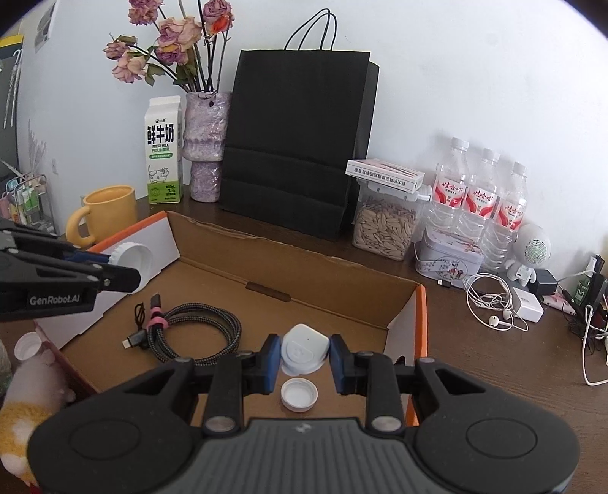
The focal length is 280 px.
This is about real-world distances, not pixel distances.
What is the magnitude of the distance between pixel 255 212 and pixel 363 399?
0.400 m

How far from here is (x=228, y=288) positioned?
1.094 ft

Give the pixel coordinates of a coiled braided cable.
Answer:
(198, 326)

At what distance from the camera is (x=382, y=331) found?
0.303 m

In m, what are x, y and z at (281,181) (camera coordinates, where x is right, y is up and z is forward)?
(-0.042, 0.165, 0.477)

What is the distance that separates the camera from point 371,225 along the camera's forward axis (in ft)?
1.454

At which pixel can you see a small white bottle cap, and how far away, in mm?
(298,395), 215 mm

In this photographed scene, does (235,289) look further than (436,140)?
No

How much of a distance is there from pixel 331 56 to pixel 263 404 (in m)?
0.474

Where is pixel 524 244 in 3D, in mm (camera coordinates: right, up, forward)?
(400, 56, 398)

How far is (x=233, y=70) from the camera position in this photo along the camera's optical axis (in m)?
0.495

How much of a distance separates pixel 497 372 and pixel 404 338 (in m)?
0.154

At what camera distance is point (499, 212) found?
0.405m

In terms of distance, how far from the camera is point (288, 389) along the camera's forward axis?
8.59 inches

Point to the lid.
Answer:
[133, 260]

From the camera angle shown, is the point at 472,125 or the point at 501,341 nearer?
the point at 501,341

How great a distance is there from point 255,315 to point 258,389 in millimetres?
210

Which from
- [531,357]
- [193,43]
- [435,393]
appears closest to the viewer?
[435,393]

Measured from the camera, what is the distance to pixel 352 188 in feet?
1.471

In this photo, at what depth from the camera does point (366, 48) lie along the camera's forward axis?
0.395 metres
